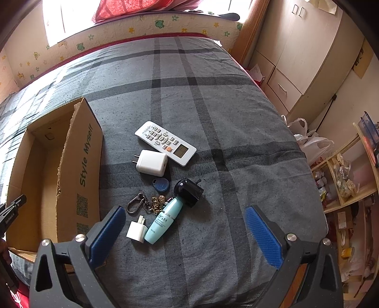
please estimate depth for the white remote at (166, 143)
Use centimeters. 28.7 centimeters
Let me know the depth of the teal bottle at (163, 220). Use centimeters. 21.5 centimeters
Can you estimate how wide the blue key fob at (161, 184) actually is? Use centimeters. 3.1 centimeters
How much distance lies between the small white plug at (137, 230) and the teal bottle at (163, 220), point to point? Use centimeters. 4.7 centimeters
